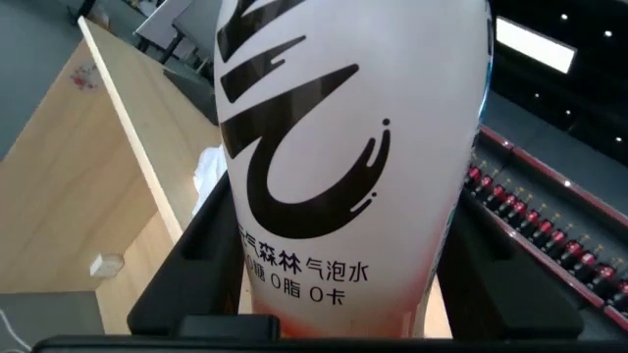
Input: At what distance from the camera does the spot at 100,256 appear? No need to be exact. Say it as you would aloud.
Output: one hundred thirty centimetres
